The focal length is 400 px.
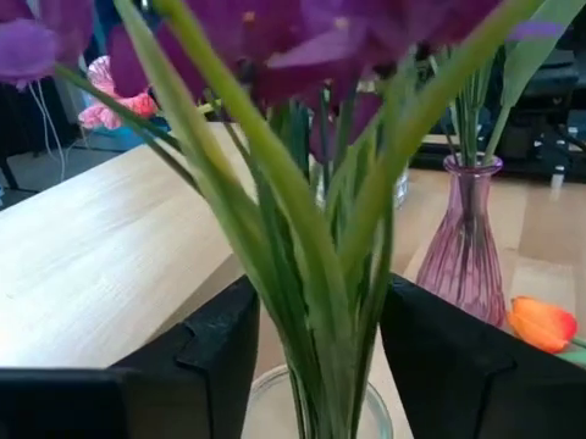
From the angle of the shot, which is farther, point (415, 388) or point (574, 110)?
point (574, 110)

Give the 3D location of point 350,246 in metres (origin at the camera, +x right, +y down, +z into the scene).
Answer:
(0.011, 0.005, 0.079)

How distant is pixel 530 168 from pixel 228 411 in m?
0.593

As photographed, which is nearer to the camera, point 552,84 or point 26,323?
point 26,323

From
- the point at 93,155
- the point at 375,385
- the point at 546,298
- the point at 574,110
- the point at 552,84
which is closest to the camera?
the point at 375,385

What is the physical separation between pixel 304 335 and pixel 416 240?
1.283ft

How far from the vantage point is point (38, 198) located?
28.0 centimetres

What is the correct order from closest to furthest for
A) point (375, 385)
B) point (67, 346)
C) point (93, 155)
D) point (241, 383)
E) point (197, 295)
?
point (241, 383) < point (67, 346) < point (197, 295) < point (375, 385) < point (93, 155)

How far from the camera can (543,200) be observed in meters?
0.507

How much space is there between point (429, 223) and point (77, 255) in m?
0.396

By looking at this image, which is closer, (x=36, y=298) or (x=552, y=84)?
(x=36, y=298)

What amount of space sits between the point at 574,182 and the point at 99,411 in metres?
0.639

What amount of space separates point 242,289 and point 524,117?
58.4cm

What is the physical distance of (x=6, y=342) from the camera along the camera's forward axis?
0.146m

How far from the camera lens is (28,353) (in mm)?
140

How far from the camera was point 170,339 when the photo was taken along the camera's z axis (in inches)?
2.62

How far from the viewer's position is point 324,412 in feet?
0.311

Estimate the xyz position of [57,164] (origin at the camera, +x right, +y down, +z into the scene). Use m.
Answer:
(-2.275, -0.538, 3.694)

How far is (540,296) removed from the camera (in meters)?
0.354

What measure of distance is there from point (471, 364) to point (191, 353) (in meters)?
0.044

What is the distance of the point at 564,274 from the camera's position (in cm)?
37.7

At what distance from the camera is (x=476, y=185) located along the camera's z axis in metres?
0.265

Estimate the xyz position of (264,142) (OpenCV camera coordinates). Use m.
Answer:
(-0.005, -0.013, 0.067)
